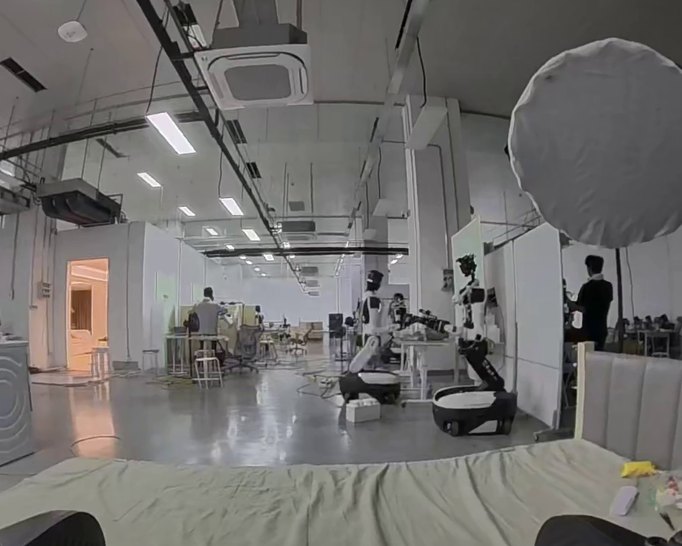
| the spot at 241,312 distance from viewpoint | 7.09 m |
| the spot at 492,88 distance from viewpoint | 6.21 m |
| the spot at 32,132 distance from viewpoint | 5.91 m |
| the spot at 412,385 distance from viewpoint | 4.93 m |
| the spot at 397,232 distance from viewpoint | 8.21 m |
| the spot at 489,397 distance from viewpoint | 2.90 m |
